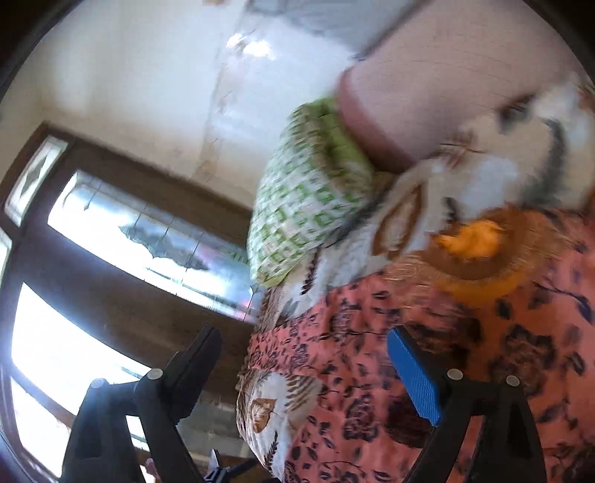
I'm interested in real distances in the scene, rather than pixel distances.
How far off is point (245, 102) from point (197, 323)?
1.014m

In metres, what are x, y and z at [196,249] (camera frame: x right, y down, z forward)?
(-0.550, -0.062, 1.103)

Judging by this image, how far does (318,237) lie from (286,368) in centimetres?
32.3

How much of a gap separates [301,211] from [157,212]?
0.953 metres

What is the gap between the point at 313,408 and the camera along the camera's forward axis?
1.157 feet

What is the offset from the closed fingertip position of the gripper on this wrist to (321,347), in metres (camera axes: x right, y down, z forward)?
(0.036, 0.127, 0.279)

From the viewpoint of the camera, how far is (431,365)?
0.238 ft

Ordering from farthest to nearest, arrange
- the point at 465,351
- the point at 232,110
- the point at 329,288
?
the point at 232,110 > the point at 329,288 > the point at 465,351

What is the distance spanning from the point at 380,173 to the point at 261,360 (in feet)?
2.029

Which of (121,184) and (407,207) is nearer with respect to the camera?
(407,207)

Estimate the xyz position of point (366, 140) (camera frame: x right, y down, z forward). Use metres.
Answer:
(0.145, -0.271, 0.448)

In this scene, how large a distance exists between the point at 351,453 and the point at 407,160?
0.548 meters

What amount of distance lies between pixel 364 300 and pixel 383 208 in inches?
7.85

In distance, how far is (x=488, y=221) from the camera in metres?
0.207

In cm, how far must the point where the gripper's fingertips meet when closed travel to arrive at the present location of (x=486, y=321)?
20.1

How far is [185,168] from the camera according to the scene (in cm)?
111.8

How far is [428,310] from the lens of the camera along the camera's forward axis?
0.838ft

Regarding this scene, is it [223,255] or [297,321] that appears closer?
[297,321]

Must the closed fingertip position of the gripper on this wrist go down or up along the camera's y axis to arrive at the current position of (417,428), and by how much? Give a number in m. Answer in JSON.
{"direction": "down", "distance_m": 0.158}

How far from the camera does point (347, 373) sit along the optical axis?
33.2 cm

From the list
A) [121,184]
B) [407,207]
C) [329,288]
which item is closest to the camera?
[407,207]

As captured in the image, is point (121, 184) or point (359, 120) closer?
point (359, 120)

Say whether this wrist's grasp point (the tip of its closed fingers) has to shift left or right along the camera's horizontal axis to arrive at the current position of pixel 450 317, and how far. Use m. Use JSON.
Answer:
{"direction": "right", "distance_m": 0.171}

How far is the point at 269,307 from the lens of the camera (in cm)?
78.2

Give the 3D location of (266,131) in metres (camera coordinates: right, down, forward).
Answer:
(-0.145, -0.540, 0.834)

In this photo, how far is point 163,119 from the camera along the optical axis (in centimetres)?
82.3

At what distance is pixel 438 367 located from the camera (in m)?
0.071
